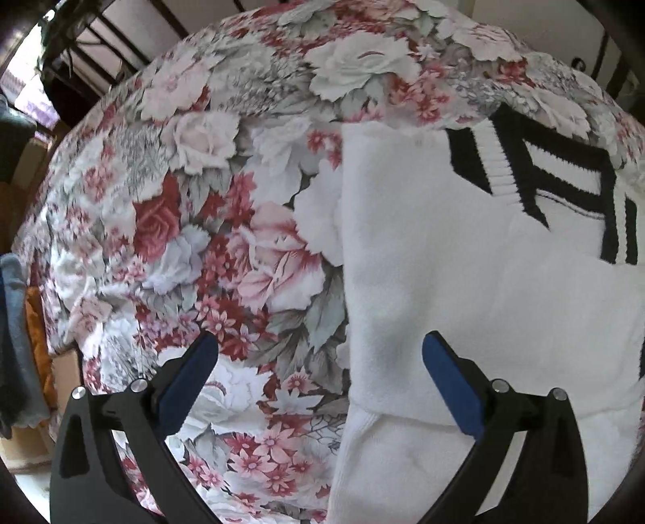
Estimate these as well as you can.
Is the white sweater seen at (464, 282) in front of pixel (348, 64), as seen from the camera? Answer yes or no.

Yes.

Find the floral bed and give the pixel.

(194, 226)

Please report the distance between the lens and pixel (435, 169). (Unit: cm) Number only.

13.3

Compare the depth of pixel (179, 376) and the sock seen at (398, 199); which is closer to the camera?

Sock not found.

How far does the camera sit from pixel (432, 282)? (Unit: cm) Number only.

12.5

